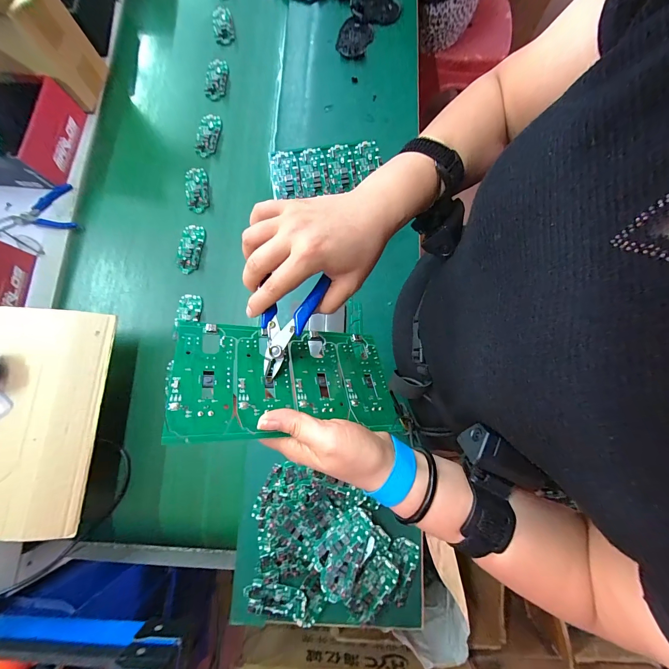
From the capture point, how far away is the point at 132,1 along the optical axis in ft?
2.219

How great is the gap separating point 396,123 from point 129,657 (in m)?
1.013

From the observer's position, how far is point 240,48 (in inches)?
26.87

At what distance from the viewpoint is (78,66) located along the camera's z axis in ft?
1.911

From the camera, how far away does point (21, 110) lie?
1.885 ft

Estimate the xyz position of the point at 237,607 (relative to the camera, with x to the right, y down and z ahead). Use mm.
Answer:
(-153, 429, 481)

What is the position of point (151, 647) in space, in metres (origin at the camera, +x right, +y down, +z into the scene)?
(-0.250, 0.427, 0.418)

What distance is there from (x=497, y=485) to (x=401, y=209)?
0.244 meters

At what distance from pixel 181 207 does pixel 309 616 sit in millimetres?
769

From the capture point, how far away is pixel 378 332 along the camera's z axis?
1.876 ft

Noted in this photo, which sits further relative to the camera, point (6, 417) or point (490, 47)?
point (490, 47)

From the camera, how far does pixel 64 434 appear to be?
45.9 cm

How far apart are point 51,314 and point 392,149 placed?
2.421 feet

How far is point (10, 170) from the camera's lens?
1.866 ft

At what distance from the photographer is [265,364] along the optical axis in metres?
0.265

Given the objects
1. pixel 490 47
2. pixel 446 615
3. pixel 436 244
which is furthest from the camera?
pixel 490 47

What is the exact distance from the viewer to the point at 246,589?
0.483m

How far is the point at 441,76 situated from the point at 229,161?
864 mm

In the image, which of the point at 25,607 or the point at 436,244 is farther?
the point at 25,607

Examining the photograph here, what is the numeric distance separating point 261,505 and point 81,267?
57.0 centimetres

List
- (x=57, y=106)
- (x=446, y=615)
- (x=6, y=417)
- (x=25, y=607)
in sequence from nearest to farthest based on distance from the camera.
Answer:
1. (x=6, y=417)
2. (x=25, y=607)
3. (x=57, y=106)
4. (x=446, y=615)

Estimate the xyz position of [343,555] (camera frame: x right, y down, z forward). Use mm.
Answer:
(12, 321, 445)

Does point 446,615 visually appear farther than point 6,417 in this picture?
Yes
